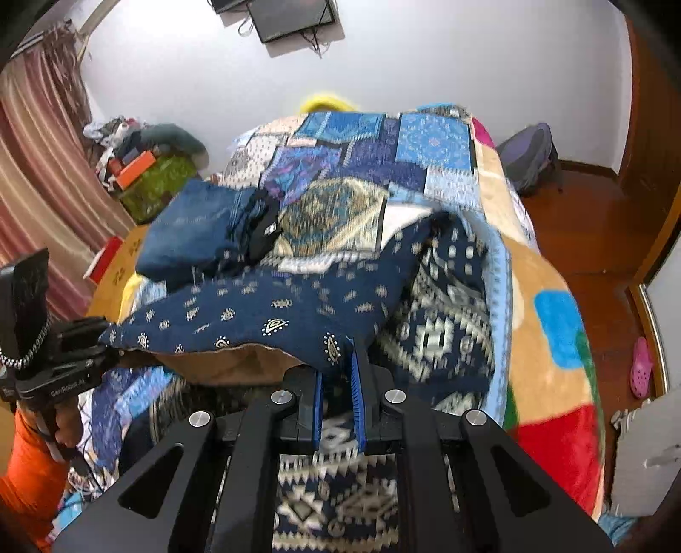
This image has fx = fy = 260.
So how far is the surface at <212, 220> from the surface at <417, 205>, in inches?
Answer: around 14.6 inches
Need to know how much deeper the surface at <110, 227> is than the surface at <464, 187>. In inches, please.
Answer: around 32.8 inches
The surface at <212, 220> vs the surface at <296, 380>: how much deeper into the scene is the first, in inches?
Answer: around 14.9 inches
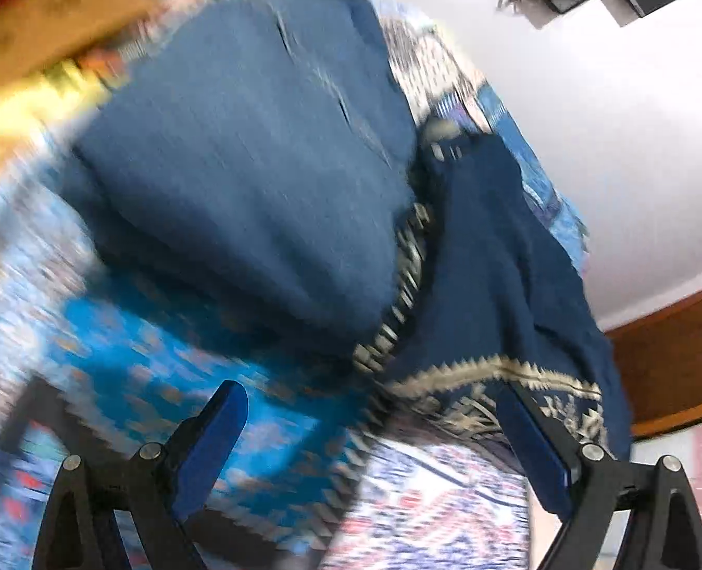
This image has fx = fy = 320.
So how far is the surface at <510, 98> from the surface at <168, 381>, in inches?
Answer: around 54.8 inches
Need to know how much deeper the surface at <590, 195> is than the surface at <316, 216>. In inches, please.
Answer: around 42.5 inches
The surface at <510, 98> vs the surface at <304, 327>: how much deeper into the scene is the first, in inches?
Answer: around 34.7 inches
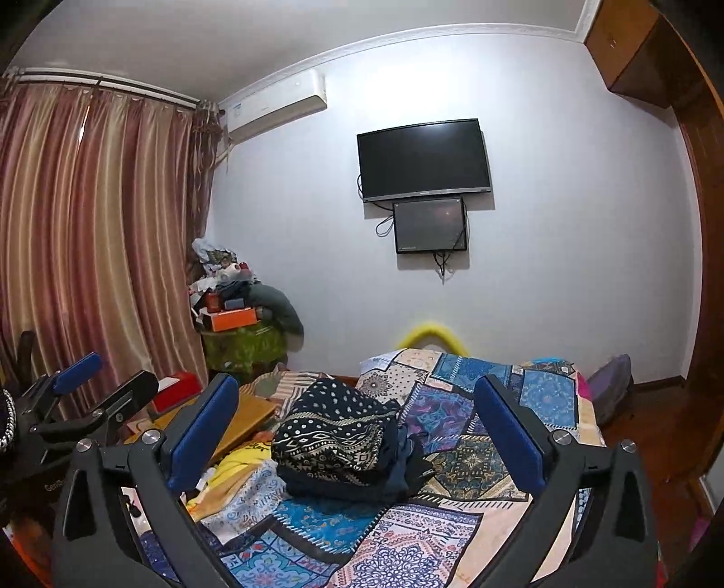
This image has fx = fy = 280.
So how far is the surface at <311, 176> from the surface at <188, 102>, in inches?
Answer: around 53.8 inches
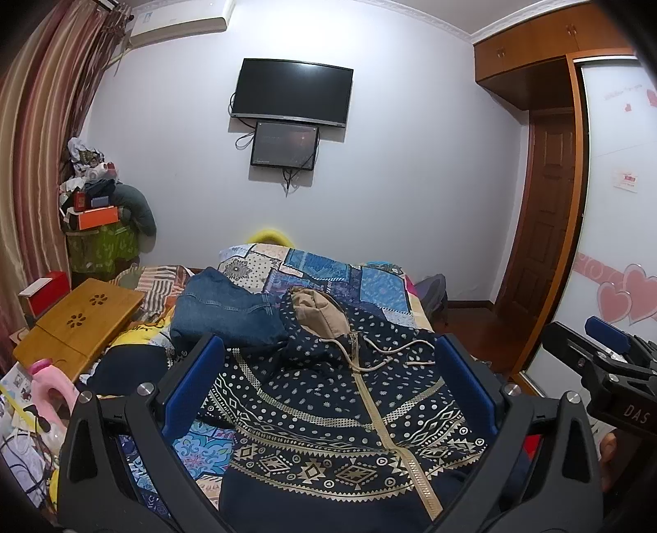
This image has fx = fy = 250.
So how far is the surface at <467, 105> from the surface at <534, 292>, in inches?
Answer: around 64.3 inches
